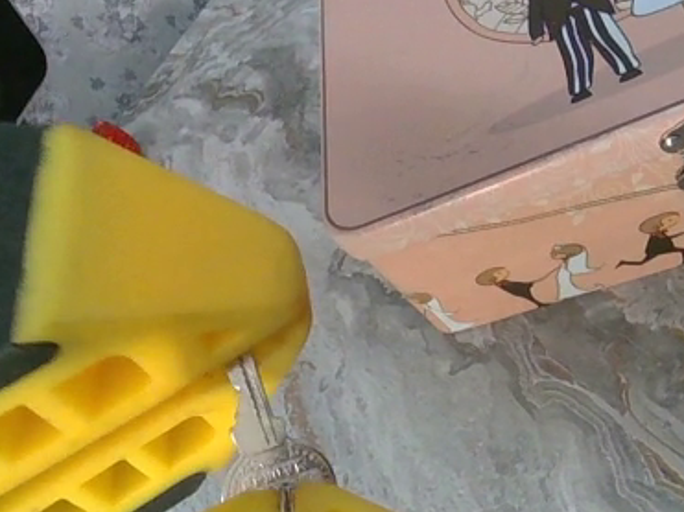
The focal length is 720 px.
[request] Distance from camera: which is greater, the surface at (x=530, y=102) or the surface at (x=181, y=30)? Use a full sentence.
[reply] Of the surface at (x=530, y=102) and the surface at (x=181, y=30), the one sitting further away is the surface at (x=181, y=30).
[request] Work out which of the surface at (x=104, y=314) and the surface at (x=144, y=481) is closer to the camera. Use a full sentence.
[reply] Between the surface at (x=104, y=314) and the surface at (x=144, y=481), the one closer to the camera is the surface at (x=104, y=314).
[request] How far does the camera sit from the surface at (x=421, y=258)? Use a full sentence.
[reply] The surface at (x=421, y=258) lies at roughly 262 mm from the camera.
